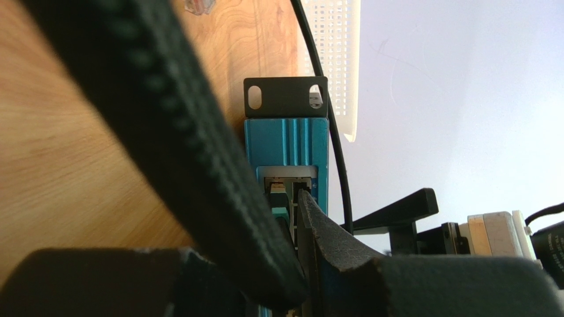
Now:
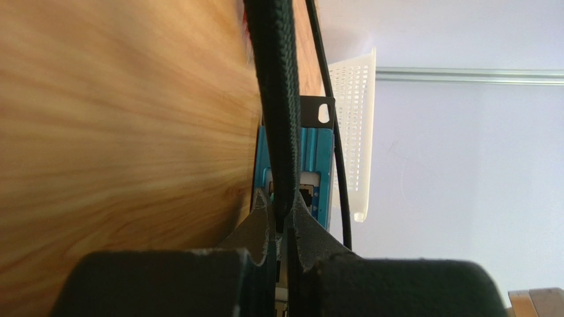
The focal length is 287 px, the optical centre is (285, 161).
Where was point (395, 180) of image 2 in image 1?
[383, 86]
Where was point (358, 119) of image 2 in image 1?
[343, 33]
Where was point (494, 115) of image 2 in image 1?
out of view
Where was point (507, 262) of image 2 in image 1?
[486, 156]
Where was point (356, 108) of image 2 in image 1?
[340, 20]
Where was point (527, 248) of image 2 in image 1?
[506, 142]
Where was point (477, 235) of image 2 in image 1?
[462, 134]
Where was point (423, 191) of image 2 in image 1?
[412, 95]
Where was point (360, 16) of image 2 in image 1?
out of view
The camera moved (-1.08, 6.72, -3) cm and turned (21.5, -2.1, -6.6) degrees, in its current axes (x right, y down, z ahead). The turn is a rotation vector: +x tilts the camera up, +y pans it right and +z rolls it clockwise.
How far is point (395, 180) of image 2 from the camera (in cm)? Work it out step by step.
Same point in image 1: (383, 86)
Lens distortion: small
Corrected for the turn = (383, 86) rotated by (-21.5, 2.1, 6.6) degrees = (395, 207)
Shift in y = 207 - 180 = 27 px
Pixels from centre = 207 - 161 = 46 px
Depth = (focal length * move down - pixels from centre * move ahead) / shift = (287 * 6.72 - 46 * (-3)) / 27 = (1928.64 - (-138)) / 27 = 2066.64 / 27 = 76.5 cm
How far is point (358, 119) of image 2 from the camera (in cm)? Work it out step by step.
Same point in image 1: (343, 33)
Lens distortion: small
Corrected for the turn = (343, 33) rotated by (-21.5, 2.1, 6.6) degrees = (356, 155)
Shift in y = 155 - 119 = 36 px
Pixels from centre = 155 - 161 = -6 px
Depth = (focal length * move down - pixels from centre * move ahead) / shift = (287 * 6.72 - (-6) * (-3)) / 36 = (1928.64 - 18) / 36 = 1910.64 / 36 = 53.1 cm
